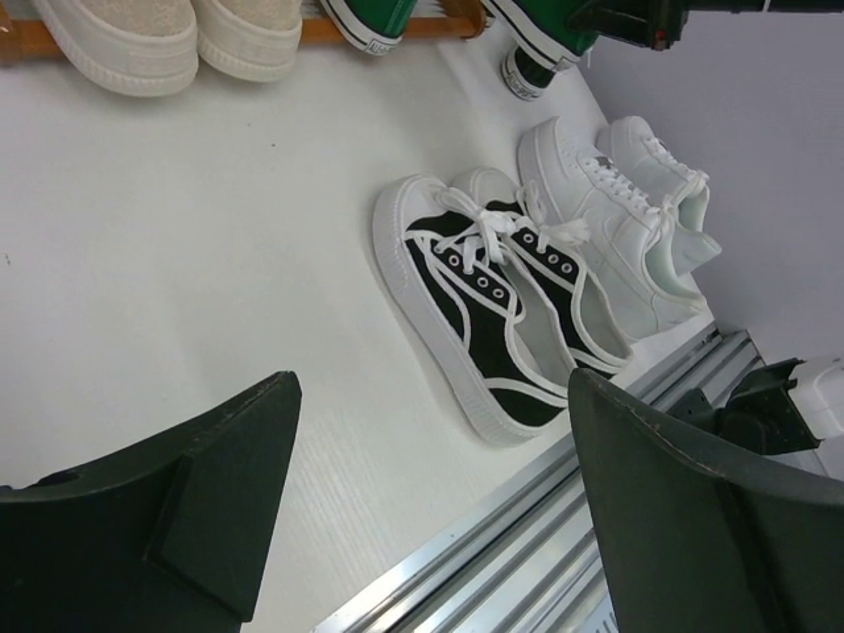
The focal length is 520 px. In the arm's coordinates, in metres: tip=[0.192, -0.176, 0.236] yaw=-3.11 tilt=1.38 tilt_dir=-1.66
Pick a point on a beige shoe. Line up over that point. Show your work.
Beige shoe: pixel (133, 46)
Spot straight below the gripper: (239, 486)
Error right in the picture ≈ -0.124 m
Error up in the picture ≈ 0.235 m
Picture right, in the arm's axes = (cos(yaw), sin(yaw)) = (cos(-3.11), sin(-3.11)) = (-1.000, -0.032)
Picture up, in the arm's axes = (-sin(yaw), cos(yaw)) = (0.032, -1.000)
Move = error right × picture right + error up × picture up = -0.124 × (-1.000, -0.032) + 0.235 × (0.032, -1.000) = (0.132, -0.231) m
Goal = tip + move = (0.192, -0.176) + (0.132, -0.231) = (0.324, -0.407) m
Length of the move = √(0.132² + (-0.231)²) = 0.266 m
Lined up before the move (within 0.02 m)? 0.266 ≥ 0.02, so no
